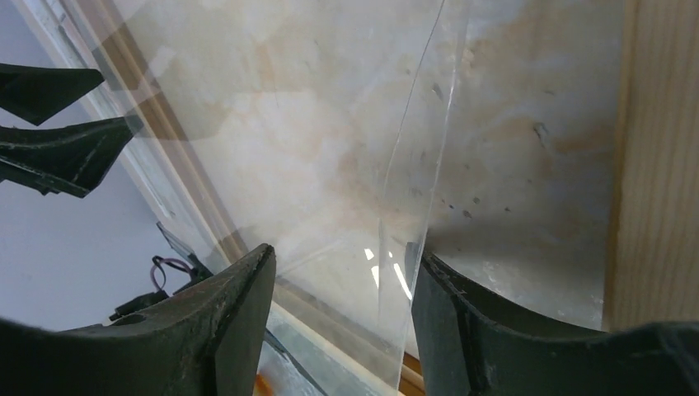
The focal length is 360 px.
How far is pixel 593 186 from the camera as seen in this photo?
8.5 centimetres

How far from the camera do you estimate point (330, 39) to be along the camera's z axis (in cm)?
12.0

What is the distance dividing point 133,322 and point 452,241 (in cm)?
10.2

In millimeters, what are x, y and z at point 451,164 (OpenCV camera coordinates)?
(32, -11, 113)

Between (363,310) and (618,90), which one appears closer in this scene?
(618,90)

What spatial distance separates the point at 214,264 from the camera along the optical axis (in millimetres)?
515

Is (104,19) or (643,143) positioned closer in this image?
(643,143)

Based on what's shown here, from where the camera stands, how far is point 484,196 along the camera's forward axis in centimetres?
11.1

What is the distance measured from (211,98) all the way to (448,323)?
0.638ft

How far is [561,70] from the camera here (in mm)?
77

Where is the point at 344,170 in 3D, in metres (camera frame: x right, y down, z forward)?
(-0.003, -0.013, 0.157)

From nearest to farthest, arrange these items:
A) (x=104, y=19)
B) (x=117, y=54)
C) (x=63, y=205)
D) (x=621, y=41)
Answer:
(x=621, y=41), (x=104, y=19), (x=117, y=54), (x=63, y=205)

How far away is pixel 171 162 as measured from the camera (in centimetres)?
37.1

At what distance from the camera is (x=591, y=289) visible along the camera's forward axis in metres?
0.101

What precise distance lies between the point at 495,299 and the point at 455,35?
66mm

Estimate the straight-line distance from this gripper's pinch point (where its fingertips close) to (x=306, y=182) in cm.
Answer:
5.3

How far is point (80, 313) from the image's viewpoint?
745mm

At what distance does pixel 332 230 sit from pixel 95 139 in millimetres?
240

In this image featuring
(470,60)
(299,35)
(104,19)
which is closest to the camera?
(470,60)

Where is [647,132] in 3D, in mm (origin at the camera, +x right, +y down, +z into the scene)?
(60, -14, 71)

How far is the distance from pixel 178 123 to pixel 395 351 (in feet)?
0.787

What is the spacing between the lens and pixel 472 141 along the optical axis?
0.103 metres

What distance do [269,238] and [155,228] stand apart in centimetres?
66.0

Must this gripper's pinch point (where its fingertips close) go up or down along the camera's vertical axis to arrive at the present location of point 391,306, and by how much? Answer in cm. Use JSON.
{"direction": "down", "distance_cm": 3.8}

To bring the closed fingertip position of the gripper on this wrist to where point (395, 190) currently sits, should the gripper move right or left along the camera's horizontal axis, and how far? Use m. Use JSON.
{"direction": "right", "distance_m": 0.022}

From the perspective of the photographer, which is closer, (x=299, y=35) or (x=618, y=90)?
(x=618, y=90)

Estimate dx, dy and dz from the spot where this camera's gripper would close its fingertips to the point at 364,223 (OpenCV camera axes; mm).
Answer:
(11, -9, 21)
